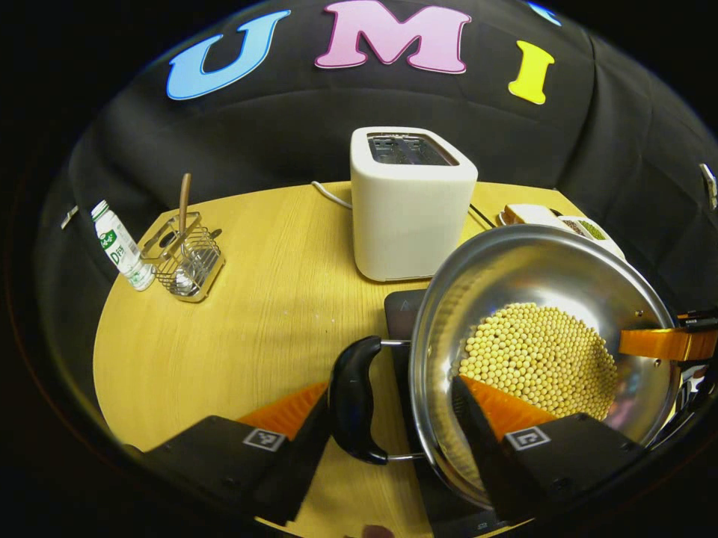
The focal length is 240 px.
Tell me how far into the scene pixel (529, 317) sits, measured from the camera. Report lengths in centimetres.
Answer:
17.9
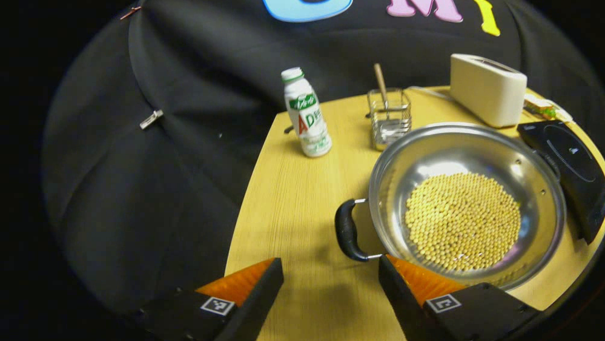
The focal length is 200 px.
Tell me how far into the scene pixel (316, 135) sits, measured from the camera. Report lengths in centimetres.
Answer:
37.0
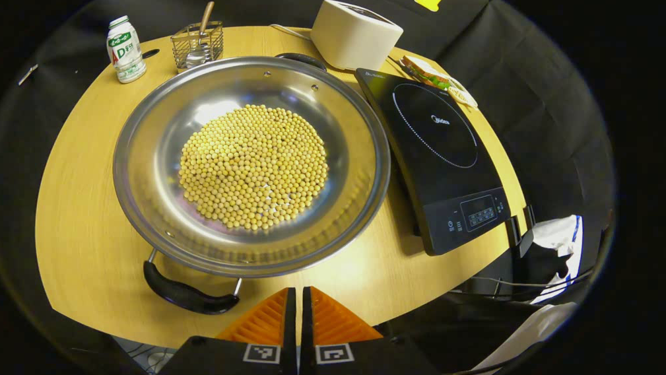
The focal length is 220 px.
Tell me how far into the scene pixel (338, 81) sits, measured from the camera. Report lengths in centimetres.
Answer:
24.0
